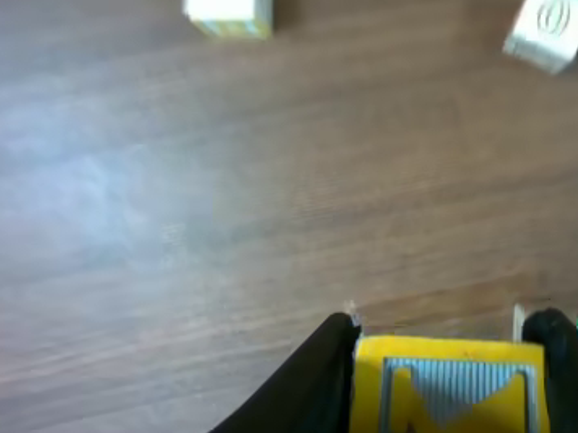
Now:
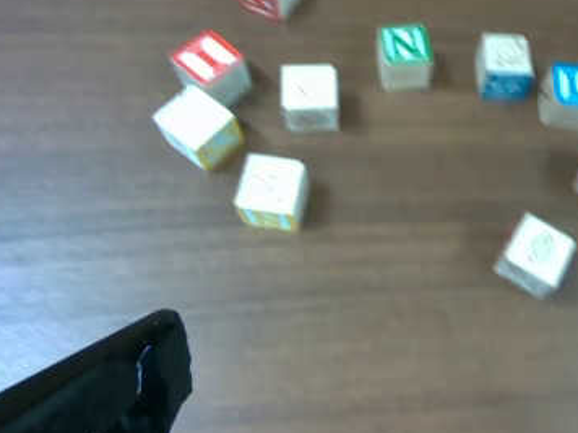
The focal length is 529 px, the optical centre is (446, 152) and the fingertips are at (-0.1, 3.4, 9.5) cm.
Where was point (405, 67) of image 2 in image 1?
out of view
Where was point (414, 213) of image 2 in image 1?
out of view
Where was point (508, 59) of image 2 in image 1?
out of view
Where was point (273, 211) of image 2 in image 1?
[234, 17]
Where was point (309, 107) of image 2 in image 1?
out of view
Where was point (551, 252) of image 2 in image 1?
[566, 17]
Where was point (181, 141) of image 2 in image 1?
out of view
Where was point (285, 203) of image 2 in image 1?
[242, 5]
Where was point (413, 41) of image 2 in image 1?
out of view
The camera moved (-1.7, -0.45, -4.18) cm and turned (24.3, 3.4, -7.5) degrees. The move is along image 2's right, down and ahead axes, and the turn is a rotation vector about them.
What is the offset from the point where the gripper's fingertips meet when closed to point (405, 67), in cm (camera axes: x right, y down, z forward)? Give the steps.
In image 1: out of view, so can't triangulate
Depth by eye ≈ 33.3 cm
Right of the camera = (x − centre x) × depth / focal length = (405 − 446) × 33.3 / 529 = -2.6 cm
Down from the camera = (y − centre y) × depth / focal length = (67 − 152) × 33.3 / 529 = -5.4 cm
Offset = (right, down, depth) − fingertips = (-2.6, -5.4, 33.3) − (-0.1, 3.4, 9.5) = (-2.5, -8.8, 23.8) cm
If I closed now, would that point be between the fingertips? no
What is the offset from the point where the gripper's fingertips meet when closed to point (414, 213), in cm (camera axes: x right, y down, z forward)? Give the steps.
In image 1: out of view, so can't triangulate
Depth by eye ≈ 31.4 cm
Right of the camera = (x − centre x) × depth / focal length = (414 − 446) × 31.4 / 529 = -1.9 cm
Down from the camera = (y − centre y) × depth / focal length = (213 − 152) × 31.4 / 529 = 3.6 cm
Offset = (right, down, depth) − fingertips = (-1.9, 3.6, 31.4) − (-0.1, 3.4, 9.5) = (-1.8, 0.2, 21.9) cm
If I closed now, would that point be between the fingertips? no
